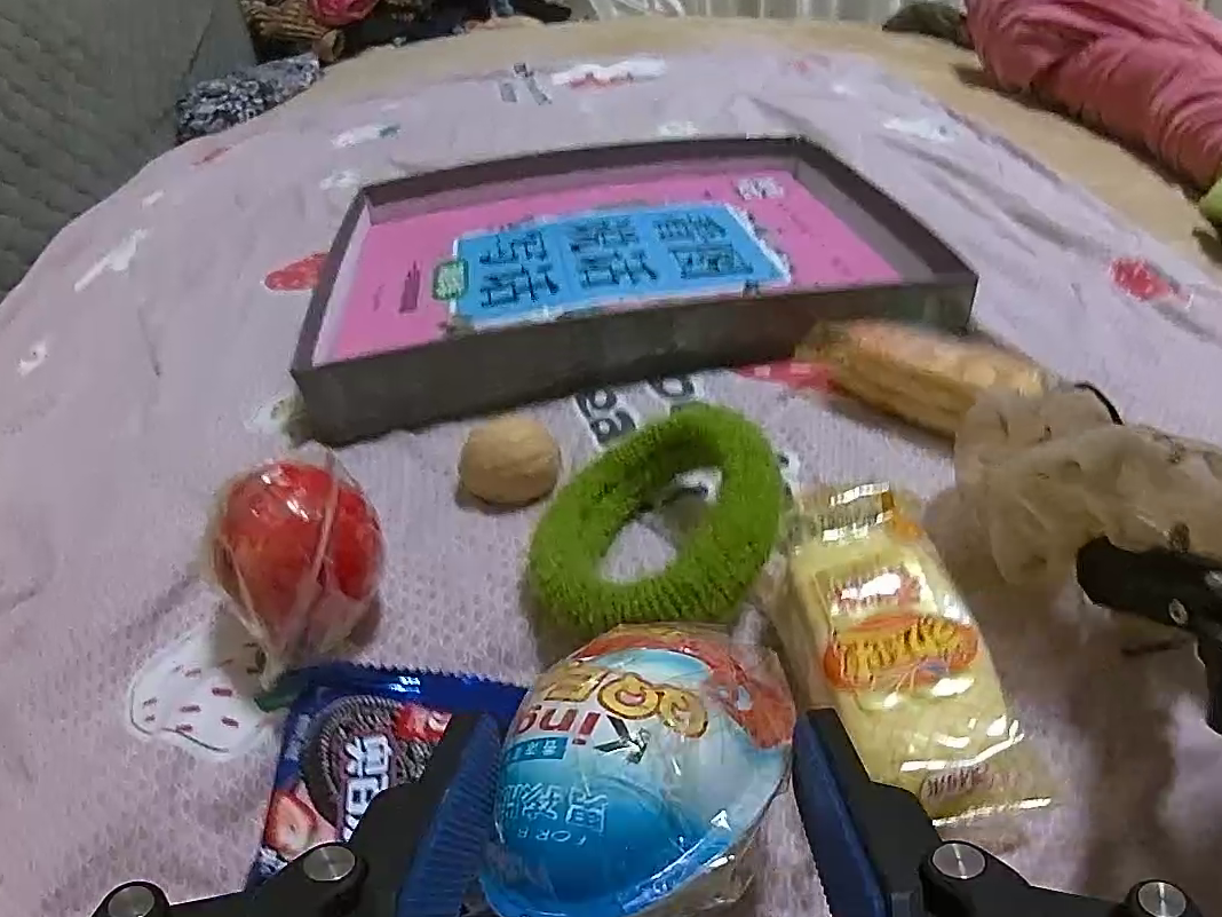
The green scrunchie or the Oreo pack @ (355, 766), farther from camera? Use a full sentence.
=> Depth comparison of the green scrunchie and the Oreo pack @ (355, 766): the farther is the green scrunchie.
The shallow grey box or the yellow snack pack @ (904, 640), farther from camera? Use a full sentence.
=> Depth comparison of the shallow grey box and the yellow snack pack @ (904, 640): the farther is the shallow grey box.
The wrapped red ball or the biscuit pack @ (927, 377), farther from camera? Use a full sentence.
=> Depth comparison of the wrapped red ball and the biscuit pack @ (927, 377): the farther is the biscuit pack.
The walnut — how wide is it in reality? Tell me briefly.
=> The walnut is approximately 3.6 cm in width.
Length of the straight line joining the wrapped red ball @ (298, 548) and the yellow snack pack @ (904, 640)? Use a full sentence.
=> Measured in 3D, the distance from the wrapped red ball to the yellow snack pack @ (904, 640) is 14.4 cm.
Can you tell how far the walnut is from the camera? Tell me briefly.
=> The depth at the walnut is 22.8 cm.
